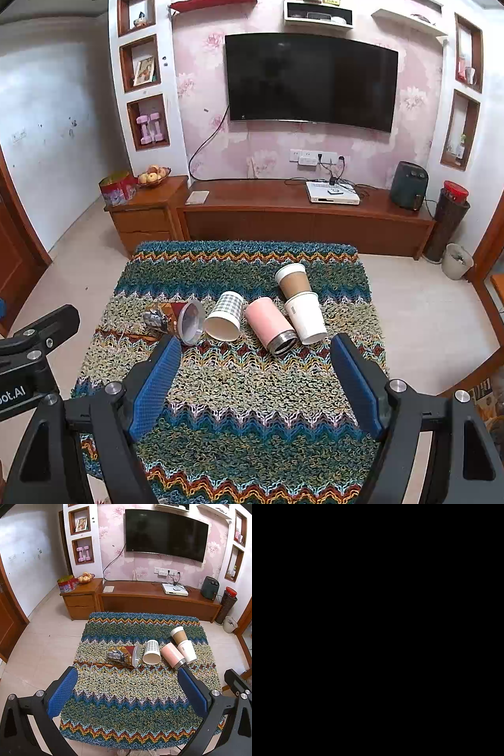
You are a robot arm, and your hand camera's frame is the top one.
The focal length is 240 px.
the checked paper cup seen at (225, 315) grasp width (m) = 0.061
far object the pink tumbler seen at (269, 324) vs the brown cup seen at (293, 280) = brown cup
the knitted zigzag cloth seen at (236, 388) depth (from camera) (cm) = 39.8
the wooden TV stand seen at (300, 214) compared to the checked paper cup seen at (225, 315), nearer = checked paper cup
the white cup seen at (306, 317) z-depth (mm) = 436
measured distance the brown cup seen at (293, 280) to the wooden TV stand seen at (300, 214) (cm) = 97.6
